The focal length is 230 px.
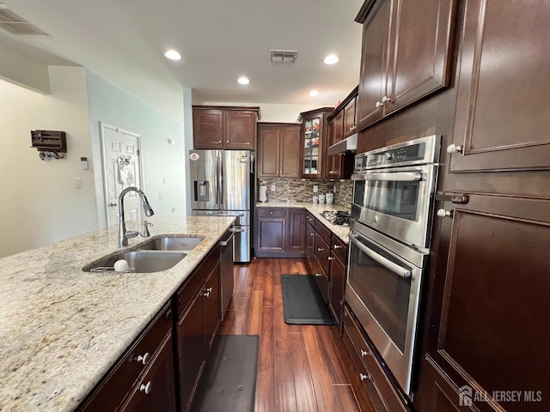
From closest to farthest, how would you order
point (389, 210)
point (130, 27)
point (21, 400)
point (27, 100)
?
point (21, 400) → point (389, 210) → point (130, 27) → point (27, 100)

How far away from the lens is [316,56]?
2498mm

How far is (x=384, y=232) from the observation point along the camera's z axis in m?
1.19

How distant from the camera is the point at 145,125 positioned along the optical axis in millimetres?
4492

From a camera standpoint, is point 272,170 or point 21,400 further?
point 272,170

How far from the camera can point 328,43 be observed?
7.40ft

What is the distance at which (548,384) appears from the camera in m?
0.50

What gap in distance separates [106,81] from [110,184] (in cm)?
149

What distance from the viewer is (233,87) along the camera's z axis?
3406 mm

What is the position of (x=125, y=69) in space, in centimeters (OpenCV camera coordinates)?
(-194, -178, 294)

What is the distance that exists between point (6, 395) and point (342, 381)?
5.58ft

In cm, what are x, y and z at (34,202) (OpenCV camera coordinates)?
(-334, -5, 316)

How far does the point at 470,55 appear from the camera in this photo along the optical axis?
72cm

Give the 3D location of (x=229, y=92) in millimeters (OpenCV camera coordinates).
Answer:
(-719, -1813, 3617)

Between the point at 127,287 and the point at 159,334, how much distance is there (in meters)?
0.22

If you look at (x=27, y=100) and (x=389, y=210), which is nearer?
(x=389, y=210)

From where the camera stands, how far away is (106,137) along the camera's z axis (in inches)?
131

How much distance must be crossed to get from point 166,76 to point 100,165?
1.55 meters

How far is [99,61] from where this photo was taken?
277 centimetres

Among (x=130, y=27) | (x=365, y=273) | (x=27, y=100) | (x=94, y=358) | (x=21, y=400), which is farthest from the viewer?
(x=27, y=100)

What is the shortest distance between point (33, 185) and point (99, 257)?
310 centimetres

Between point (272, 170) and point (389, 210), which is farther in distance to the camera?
point (272, 170)

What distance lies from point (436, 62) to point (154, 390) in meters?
1.59
